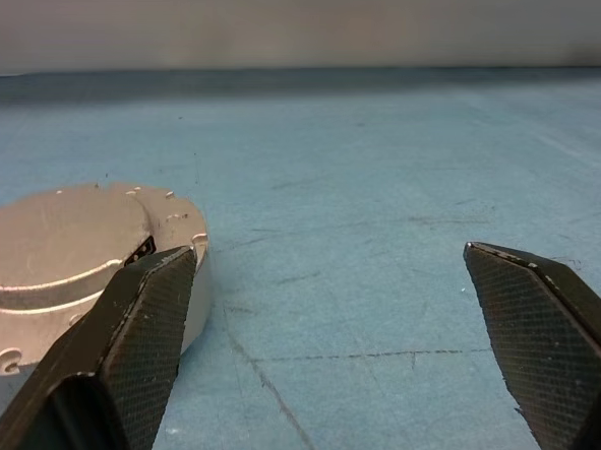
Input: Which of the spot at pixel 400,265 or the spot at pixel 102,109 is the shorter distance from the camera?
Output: The spot at pixel 400,265.
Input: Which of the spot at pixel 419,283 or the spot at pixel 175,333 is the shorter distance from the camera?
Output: The spot at pixel 175,333.
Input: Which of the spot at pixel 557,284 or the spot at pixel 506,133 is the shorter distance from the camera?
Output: The spot at pixel 557,284.
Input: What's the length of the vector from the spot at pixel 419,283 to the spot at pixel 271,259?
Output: 7.6 cm.
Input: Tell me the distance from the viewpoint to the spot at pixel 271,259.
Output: 21.2 cm.
